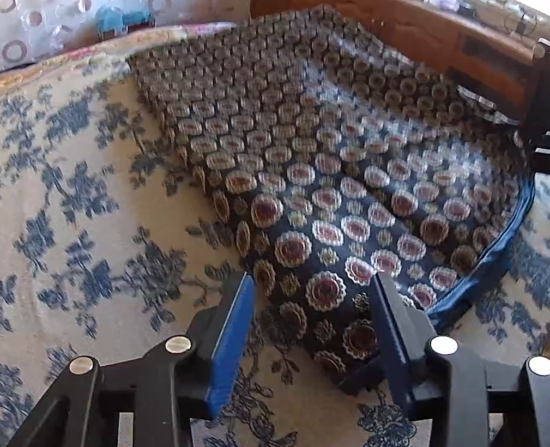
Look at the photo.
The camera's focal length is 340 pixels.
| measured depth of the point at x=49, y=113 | 9.9 in |
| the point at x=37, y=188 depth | 7.5 in |
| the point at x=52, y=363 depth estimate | 4.8 in |
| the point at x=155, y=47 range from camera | 11.6 in |
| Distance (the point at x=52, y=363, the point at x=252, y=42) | 12.6 in |
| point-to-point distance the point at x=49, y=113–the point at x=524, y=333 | 15.9 in |
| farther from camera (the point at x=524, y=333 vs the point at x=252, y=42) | the point at x=252, y=42 |
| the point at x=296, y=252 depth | 5.5 in |
